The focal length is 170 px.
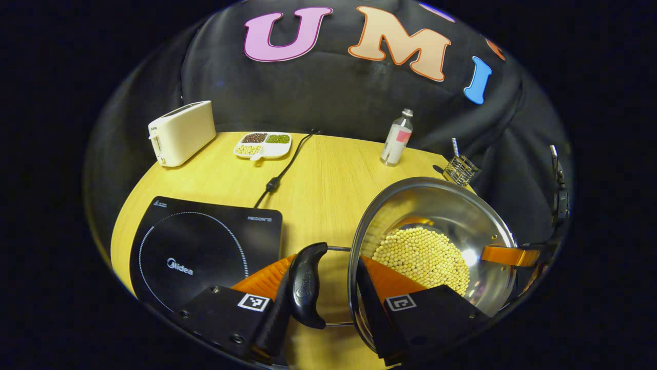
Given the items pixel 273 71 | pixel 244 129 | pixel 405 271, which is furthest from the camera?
pixel 244 129

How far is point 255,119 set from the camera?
0.534 meters

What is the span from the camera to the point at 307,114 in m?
0.515

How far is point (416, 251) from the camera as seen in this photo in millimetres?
179

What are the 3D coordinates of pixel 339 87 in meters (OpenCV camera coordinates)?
(0.034, -0.368, 0.433)

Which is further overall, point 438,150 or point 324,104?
point 438,150

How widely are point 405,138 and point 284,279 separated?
1.408ft

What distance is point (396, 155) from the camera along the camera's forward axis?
422mm

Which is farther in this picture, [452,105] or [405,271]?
[452,105]

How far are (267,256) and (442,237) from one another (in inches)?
9.58

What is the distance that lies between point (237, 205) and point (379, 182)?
319 mm

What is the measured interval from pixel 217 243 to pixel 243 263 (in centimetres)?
4.8

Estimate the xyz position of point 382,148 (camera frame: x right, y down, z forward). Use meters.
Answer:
(0.187, -0.161, 0.536)

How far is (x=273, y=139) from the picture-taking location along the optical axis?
45.4cm

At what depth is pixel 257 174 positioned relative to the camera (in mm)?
346

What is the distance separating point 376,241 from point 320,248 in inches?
3.32

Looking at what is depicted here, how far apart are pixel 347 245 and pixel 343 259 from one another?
0.097ft

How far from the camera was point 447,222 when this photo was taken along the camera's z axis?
0.197m

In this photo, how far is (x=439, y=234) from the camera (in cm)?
19.8

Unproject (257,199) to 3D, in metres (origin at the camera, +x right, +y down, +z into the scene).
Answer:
(-0.136, 0.022, 0.292)

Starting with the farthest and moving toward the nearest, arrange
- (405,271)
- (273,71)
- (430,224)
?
(273,71) > (430,224) > (405,271)

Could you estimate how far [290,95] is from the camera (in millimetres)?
463

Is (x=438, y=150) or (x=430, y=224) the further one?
(x=438, y=150)
